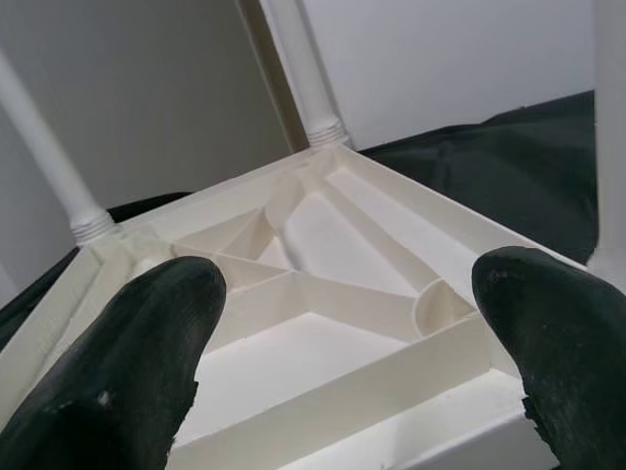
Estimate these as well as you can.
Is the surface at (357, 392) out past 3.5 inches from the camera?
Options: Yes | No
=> Yes
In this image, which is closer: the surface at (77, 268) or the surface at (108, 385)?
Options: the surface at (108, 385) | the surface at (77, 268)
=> the surface at (108, 385)
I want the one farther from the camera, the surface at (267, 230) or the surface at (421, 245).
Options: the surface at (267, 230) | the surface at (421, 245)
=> the surface at (267, 230)
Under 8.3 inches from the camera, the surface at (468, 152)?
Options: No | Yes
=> No
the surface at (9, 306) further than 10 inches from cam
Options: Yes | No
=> Yes
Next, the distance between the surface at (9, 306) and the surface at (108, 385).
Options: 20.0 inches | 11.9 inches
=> 20.0 inches
